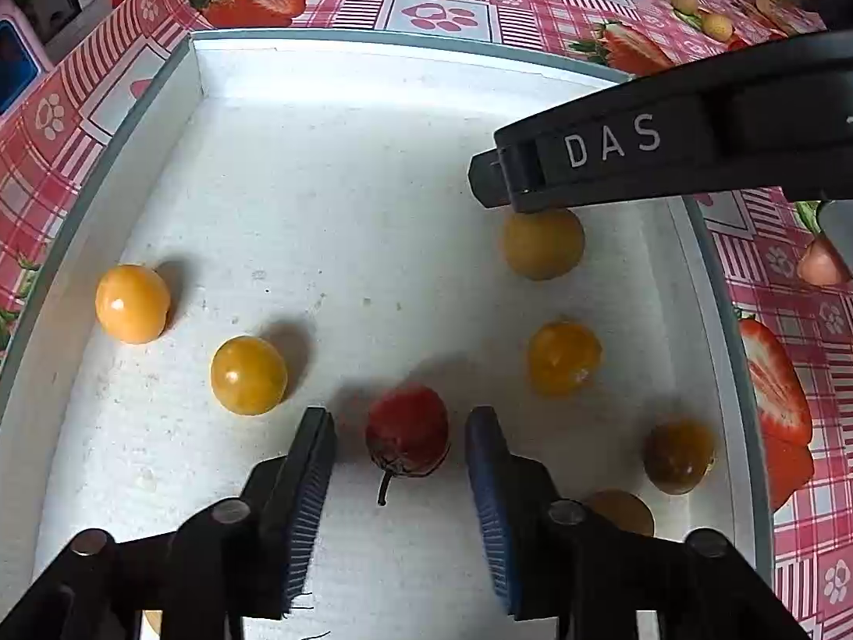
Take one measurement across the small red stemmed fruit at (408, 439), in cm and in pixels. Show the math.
True span ≈ 2.4 cm
Opposite edges: (398, 388), (416, 477)
Span in pixels = √((416 − 398)² + (477 − 388)²) = 91 px
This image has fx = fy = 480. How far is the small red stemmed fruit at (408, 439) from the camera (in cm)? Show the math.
Depth = focal length × true span / span in pixels = 480 × 2.4 / 91 = 12.7 cm
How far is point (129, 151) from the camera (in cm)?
15.5
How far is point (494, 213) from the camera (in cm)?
17.6
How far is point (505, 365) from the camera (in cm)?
14.4
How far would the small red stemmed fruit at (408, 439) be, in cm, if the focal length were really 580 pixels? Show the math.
Depth = focal length × true span / span in pixels = 580 × 2.4 / 91 = 15.3 cm
